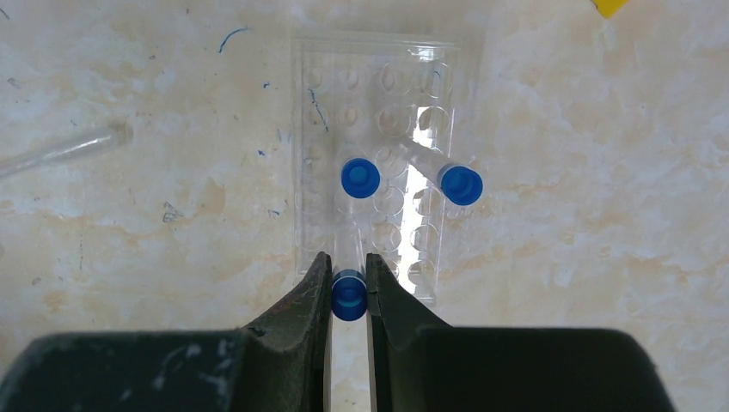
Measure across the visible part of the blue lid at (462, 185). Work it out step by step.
Actual size ≈ 1.6 cm
Opposite edges: (444, 167), (476, 199)
Apparent size = sqrt((476 - 444)^2 + (199 - 167)^2) = 45 px
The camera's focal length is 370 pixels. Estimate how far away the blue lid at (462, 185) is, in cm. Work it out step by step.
Depth = focal length * actual size / apparent size = 370 * 1.6 / 45 = 13.2 cm
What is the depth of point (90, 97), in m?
0.186
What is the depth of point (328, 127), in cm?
20.1
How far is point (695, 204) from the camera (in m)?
0.235
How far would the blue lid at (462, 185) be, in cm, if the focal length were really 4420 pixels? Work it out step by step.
Depth = focal length * actual size / apparent size = 4420 * 1.6 / 45 = 157.2 cm
